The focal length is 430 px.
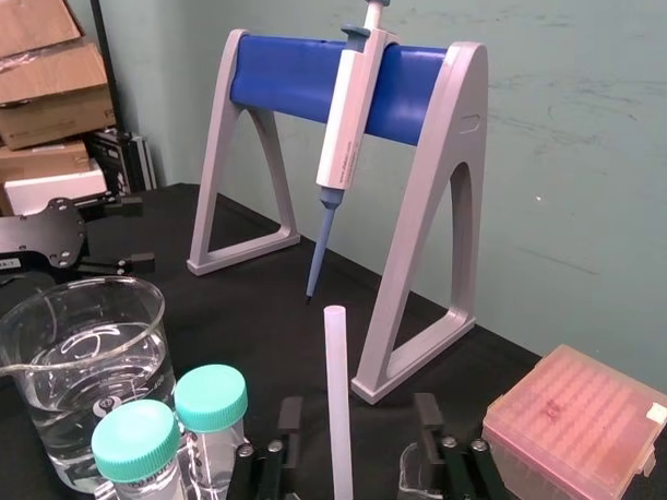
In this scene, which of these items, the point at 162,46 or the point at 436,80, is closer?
the point at 436,80

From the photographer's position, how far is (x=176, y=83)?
1334 millimetres

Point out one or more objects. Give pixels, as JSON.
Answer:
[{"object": "stirring rod", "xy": [336, 396]}]

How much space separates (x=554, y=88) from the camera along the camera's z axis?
58.6 cm

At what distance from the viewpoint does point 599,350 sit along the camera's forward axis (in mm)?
646

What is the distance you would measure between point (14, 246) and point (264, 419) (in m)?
0.241

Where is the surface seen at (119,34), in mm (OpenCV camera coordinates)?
(-752, -758, 1519)

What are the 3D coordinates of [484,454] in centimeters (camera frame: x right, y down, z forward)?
(5.1, 6.9, 14.2)

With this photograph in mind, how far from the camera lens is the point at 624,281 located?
1.942 feet

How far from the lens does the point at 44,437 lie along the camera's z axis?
25.7cm

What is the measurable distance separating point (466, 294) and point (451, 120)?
0.637ft

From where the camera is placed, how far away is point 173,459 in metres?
0.186

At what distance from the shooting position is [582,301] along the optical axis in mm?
643

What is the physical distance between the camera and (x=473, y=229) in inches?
14.80

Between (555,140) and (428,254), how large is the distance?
29.3cm

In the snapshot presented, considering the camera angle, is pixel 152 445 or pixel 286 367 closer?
pixel 152 445

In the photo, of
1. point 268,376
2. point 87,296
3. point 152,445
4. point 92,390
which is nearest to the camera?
point 152,445

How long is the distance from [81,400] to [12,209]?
5.382 feet
